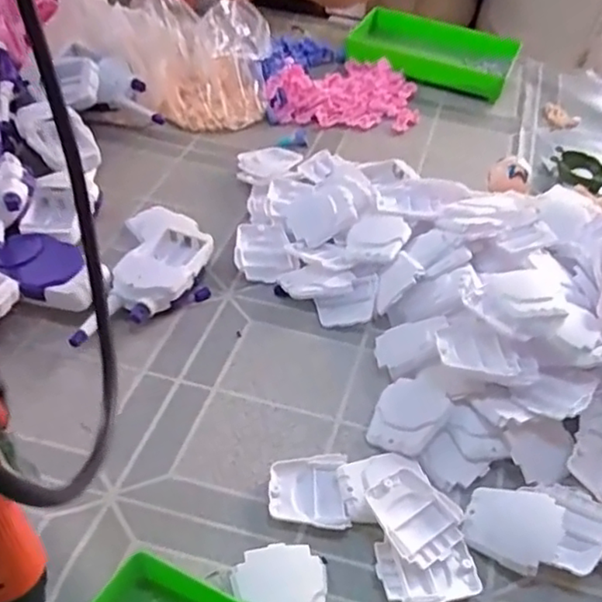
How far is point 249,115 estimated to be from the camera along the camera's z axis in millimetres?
820

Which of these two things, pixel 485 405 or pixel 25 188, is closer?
pixel 485 405

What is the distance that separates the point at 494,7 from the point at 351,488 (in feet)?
6.543

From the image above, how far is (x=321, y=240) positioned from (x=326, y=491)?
276 millimetres

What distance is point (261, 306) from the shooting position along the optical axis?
586 mm

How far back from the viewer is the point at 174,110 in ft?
2.638

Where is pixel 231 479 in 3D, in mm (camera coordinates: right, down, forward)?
(-51, 132, 444)

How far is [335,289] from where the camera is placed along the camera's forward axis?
1.925 feet

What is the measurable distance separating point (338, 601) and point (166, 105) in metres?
0.622

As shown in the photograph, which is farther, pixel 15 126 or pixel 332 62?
pixel 332 62

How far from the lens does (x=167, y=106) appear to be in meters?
0.803

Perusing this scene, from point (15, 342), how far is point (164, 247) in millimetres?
155

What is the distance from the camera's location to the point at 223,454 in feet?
1.507

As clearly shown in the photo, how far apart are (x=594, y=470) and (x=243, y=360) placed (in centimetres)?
29.5

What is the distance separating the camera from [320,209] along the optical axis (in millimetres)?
648

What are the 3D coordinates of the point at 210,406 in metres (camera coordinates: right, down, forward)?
(-0.071, 0.086, 0.495)

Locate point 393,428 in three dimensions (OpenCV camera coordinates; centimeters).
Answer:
(7.3, 10.1, 47.1)

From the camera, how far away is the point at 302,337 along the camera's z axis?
562 millimetres

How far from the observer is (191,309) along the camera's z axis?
57.8 cm

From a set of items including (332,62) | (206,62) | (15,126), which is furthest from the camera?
(332,62)

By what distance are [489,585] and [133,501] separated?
0.254m

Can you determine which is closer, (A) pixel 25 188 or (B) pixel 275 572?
(B) pixel 275 572

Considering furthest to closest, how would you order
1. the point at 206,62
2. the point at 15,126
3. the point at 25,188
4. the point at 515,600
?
the point at 206,62, the point at 15,126, the point at 25,188, the point at 515,600
